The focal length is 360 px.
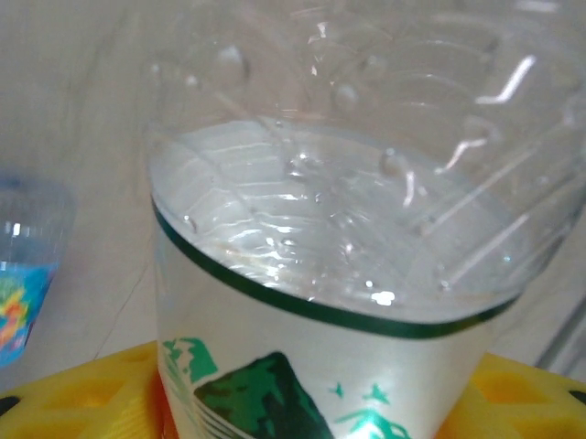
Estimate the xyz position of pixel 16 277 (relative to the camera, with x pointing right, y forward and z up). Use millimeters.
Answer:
(-112, 146, -23)

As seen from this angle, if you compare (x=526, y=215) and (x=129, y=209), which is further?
(x=526, y=215)

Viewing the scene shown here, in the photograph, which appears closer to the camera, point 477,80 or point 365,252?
point 365,252

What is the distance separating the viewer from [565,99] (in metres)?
0.27

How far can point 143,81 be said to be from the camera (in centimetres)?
20.1

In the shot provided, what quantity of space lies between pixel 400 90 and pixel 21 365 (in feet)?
0.93

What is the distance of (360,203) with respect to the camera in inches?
8.84

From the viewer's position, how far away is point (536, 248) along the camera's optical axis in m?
0.27

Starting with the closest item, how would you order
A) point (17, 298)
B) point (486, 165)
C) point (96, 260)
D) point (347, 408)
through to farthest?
1. point (347, 408)
2. point (17, 298)
3. point (96, 260)
4. point (486, 165)

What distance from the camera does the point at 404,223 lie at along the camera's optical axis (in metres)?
0.23

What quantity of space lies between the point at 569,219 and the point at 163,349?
0.32 metres

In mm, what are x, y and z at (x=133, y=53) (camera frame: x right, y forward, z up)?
(-86, 199, 93)

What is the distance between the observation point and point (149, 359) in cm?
7.6

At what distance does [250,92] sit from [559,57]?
0.23 meters

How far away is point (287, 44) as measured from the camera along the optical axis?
0.22 m

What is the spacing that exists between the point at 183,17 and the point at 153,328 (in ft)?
0.59

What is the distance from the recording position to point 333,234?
0.711 ft

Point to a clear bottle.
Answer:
(339, 238)
